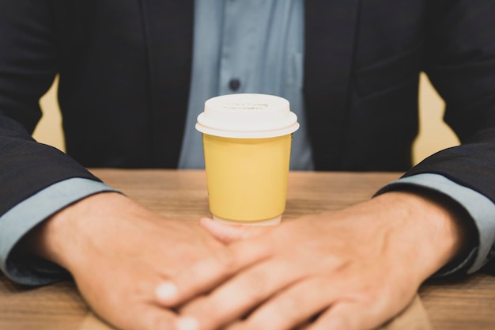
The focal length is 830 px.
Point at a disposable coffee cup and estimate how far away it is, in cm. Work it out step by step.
Location: (247, 156)
Edges: (247, 94), (248, 224)
Size in the image = √((248 - 247)² + (224 - 94)²) = 130 px
Actual size ≈ 10.2 cm
Depth = focal length × actual size / size in the image = 830 × 10.2 / 130 = 65.1 cm
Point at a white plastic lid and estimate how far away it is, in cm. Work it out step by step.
Location: (247, 116)
Edges: (198, 116), (296, 116)
Size in the image = 296 - 198 = 98 px
Actual size ≈ 7.6 cm
Depth = focal length × actual size / size in the image = 830 × 7.6 / 98 = 64.4 cm
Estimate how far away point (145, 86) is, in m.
0.935
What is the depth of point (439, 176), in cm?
63.4
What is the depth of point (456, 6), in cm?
88.5
